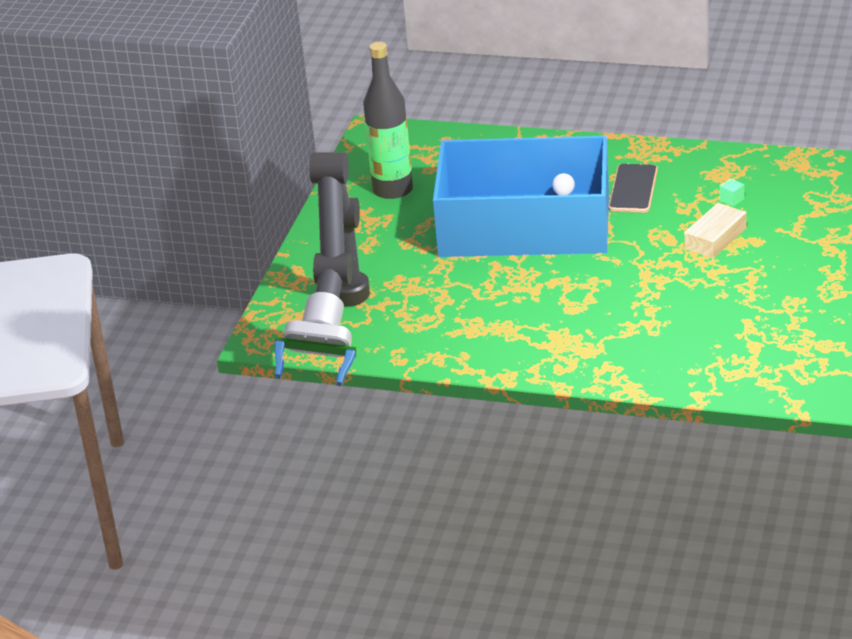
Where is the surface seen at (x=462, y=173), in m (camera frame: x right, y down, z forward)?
(0.066, -0.267, 4.185)

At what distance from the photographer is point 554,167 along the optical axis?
4162mm

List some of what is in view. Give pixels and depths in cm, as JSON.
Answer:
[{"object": "ball", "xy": [563, 184], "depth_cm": 410.6}, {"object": "block", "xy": [715, 230], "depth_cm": 399.8}]

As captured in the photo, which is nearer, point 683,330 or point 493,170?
point 683,330

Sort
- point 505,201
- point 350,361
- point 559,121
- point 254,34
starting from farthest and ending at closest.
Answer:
point 559,121, point 254,34, point 505,201, point 350,361

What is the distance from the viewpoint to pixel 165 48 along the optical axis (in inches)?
185.06

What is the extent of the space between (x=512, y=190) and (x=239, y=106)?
31.71 inches

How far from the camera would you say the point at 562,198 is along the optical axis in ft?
13.023

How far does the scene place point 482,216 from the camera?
400.5 cm

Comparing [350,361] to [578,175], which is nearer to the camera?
[350,361]

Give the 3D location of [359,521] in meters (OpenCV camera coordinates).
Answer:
(-0.131, 0.393, 4.454)

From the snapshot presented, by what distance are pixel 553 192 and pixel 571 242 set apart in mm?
198

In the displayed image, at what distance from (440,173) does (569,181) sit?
0.236 meters

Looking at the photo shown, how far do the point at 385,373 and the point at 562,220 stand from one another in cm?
45.0

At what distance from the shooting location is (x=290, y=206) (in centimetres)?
513.3

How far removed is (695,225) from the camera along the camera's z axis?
4.018 m

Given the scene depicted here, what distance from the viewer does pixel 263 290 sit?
402.0 cm

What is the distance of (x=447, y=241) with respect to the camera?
4.042 m
